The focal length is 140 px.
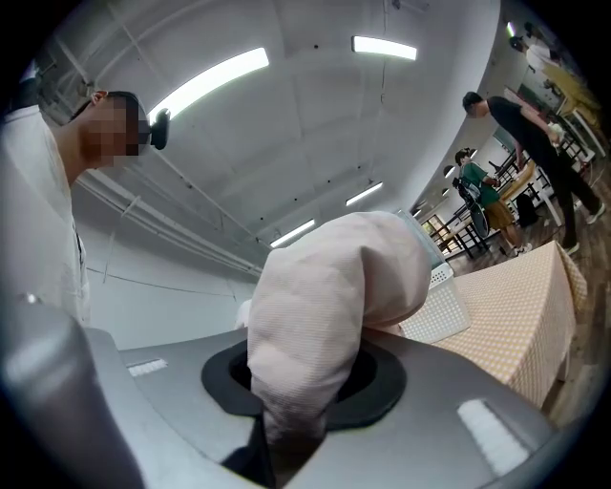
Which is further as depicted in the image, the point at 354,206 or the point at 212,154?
the point at 354,206

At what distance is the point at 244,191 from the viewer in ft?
9.034

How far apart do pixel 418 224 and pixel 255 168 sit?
15.401ft

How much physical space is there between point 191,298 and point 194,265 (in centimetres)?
71.6

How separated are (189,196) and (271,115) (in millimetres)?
1984

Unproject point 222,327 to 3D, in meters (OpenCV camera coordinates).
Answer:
(-1.381, 1.329, 2.044)

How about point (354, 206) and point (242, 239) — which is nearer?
point (242, 239)

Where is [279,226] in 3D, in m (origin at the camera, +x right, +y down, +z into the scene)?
(-0.745, -0.582, 4.003)

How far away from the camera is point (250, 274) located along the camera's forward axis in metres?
4.251

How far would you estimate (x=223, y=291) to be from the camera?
104.94 inches

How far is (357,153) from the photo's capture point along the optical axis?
321.9 cm

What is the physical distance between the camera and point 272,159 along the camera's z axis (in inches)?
97.50

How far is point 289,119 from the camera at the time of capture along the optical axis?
195.0 centimetres

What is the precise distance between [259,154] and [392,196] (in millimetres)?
4416

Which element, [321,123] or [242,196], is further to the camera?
[242,196]

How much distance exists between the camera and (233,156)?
2.053m

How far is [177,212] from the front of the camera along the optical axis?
221.4 cm

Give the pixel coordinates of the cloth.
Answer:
(325,307)
